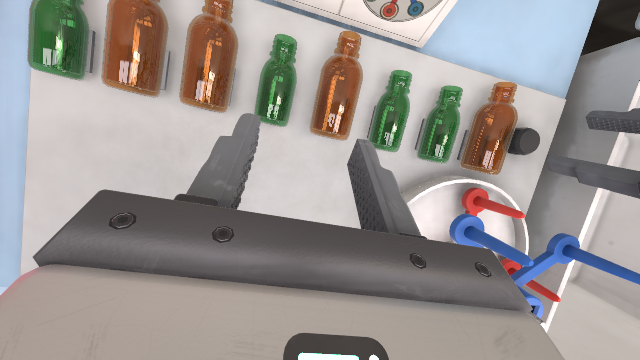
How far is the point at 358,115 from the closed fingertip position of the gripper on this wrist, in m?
0.17

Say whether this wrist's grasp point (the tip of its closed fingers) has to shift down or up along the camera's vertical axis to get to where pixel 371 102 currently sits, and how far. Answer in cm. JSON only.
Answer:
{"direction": "up", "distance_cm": 7.1}

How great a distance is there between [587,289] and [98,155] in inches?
44.86

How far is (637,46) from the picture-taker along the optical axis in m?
0.31

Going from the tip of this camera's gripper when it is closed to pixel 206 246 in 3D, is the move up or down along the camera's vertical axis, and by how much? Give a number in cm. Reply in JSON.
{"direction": "down", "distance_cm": 3.7}

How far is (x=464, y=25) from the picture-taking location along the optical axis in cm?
31.5

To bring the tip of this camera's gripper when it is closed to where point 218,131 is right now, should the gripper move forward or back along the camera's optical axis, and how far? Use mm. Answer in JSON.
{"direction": "forward", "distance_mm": 131}

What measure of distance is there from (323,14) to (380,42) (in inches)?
2.84

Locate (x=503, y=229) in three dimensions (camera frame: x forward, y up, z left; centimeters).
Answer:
(35.0, -6.9, -25.6)

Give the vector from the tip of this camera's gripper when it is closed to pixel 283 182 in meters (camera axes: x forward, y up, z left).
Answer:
(0.153, -0.026, 0.036)

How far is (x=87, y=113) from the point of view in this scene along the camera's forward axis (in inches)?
10.21

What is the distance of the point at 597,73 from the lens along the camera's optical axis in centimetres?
34.5

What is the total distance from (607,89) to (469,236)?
31.0cm

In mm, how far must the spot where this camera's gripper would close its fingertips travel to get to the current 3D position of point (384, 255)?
98

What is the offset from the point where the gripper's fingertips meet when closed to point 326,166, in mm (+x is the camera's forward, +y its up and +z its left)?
(158, -6, -16)

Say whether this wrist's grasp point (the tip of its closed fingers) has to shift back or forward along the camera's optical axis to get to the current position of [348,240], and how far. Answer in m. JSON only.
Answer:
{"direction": "back", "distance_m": 0.084}

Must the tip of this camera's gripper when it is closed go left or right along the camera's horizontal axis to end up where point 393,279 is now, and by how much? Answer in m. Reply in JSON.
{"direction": "right", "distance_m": 0.026}

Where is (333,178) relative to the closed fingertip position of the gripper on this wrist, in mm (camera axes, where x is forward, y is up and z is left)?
(162, -21, -25)

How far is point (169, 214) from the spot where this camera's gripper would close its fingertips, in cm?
10.1

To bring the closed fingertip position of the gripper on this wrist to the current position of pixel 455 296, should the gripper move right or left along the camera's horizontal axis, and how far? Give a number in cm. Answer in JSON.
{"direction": "right", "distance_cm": 4.1}
